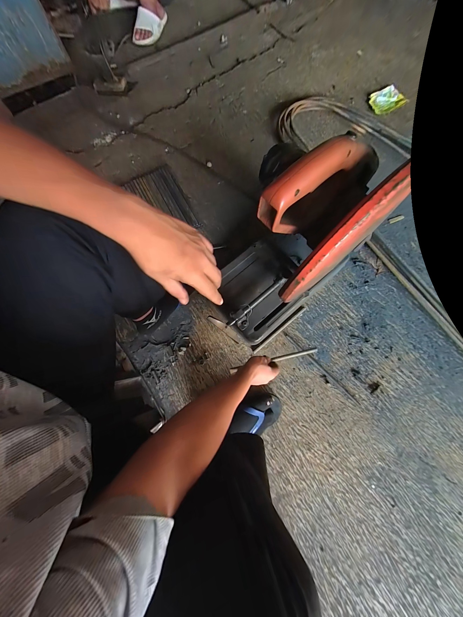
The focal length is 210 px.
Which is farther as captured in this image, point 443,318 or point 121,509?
point 443,318

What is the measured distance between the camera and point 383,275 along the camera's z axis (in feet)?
2.41

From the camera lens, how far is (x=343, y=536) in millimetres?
561

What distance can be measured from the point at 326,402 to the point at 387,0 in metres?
1.95

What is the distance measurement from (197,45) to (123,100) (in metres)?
0.44

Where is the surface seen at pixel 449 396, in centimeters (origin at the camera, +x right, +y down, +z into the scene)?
(66.9, 27.1, 63.7)

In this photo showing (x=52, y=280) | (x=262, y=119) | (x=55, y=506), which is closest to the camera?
(x=55, y=506)

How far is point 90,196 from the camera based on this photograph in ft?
0.68

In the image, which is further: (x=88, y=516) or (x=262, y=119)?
(x=262, y=119)

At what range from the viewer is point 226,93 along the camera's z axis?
91.6cm

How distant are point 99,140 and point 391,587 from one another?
5.855 ft

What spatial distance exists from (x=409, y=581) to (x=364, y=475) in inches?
9.77

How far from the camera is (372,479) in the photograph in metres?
0.59

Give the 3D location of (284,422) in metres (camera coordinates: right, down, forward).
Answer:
(0.160, 0.348, 0.630)

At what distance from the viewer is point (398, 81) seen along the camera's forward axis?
3.116 feet

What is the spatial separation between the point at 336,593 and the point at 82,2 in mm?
2512

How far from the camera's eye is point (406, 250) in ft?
2.48

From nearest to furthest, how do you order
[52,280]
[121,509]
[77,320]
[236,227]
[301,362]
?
[121,509], [52,280], [77,320], [301,362], [236,227]

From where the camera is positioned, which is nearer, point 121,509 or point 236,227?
point 121,509

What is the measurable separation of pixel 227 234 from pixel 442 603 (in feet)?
3.86

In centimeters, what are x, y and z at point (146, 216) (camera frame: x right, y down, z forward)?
(-9.0, -9.7, 21.8)

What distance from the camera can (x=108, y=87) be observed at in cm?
91.2

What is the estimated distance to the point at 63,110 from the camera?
93.3 centimetres
